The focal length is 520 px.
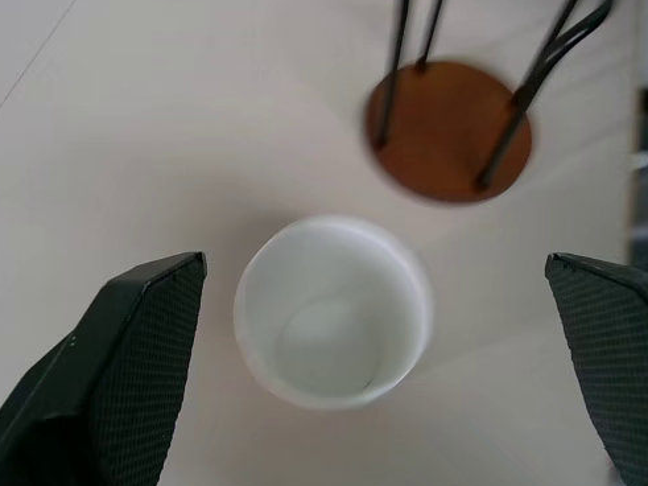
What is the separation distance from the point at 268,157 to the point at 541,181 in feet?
0.553

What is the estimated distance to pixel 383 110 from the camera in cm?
28.9

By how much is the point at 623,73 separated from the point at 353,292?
247 millimetres

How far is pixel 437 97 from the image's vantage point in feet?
1.083

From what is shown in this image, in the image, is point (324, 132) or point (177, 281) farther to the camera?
point (324, 132)

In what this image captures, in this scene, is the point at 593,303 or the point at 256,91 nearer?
the point at 593,303

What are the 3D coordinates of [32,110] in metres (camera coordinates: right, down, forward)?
(-0.189, -0.086, 0.331)

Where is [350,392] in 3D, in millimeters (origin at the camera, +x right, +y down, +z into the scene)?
(13, 75, 262)

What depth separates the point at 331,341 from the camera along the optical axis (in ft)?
0.895

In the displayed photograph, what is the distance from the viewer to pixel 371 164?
32.2cm

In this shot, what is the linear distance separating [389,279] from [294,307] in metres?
0.064

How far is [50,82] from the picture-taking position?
0.340 metres

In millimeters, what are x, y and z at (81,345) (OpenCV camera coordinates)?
(-31, 13, 66)

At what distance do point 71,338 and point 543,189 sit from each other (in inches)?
11.87

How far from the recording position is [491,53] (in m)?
0.350

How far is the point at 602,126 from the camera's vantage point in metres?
0.332

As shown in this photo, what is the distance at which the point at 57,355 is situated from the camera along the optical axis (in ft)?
0.214

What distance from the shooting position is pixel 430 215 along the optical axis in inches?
12.16

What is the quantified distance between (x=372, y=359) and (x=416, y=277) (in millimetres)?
80

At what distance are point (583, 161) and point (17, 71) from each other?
14.76 inches
